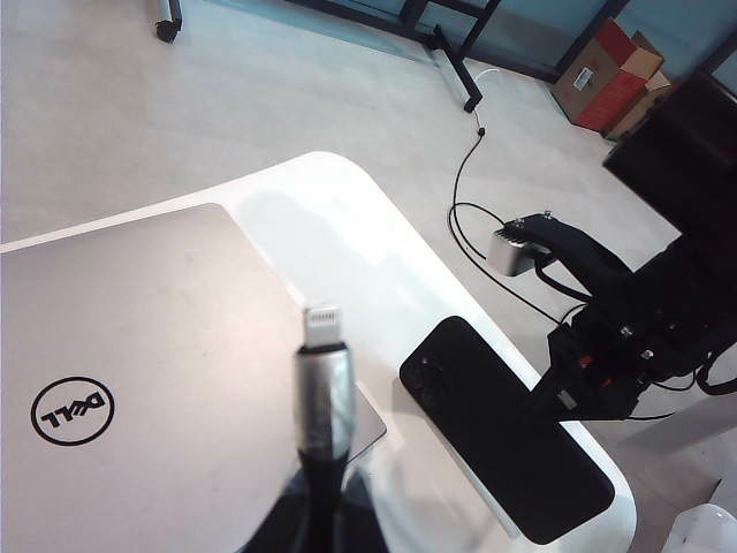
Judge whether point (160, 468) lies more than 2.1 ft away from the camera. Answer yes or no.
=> No
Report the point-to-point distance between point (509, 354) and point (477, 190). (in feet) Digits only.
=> 5.1
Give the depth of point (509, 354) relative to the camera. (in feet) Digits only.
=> 1.6
